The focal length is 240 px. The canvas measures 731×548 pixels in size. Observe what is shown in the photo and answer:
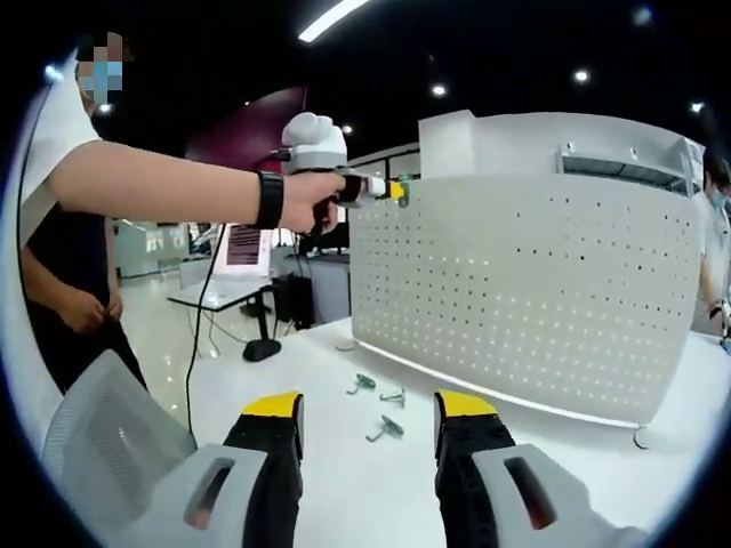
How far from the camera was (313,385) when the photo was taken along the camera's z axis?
16.42 inches

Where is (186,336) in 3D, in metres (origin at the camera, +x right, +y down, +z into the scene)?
(-2.071, 0.609, 2.113)

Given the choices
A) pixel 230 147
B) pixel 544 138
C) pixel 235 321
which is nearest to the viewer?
pixel 230 147

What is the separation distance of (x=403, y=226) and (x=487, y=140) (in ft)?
8.93

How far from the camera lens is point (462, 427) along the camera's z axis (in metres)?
0.07

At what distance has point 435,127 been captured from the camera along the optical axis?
2419mm

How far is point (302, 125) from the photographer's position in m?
0.22

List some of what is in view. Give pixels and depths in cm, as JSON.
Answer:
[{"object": "white perforated panel", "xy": [525, 303], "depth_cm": 30.8}, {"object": "white worktop", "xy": [343, 481], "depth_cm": 21.2}]

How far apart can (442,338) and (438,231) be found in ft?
0.64

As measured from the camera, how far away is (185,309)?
285.6cm

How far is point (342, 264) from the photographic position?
2360 mm

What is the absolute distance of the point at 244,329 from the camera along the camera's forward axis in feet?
8.15

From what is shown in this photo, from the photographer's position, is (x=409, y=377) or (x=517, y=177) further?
(x=409, y=377)

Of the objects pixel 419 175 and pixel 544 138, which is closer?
pixel 544 138

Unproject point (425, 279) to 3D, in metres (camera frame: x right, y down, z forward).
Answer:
(0.102, -0.006, 0.432)

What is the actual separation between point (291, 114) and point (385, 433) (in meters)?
0.81

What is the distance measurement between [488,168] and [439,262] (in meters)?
2.63

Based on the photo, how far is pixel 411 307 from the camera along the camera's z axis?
46.5 cm
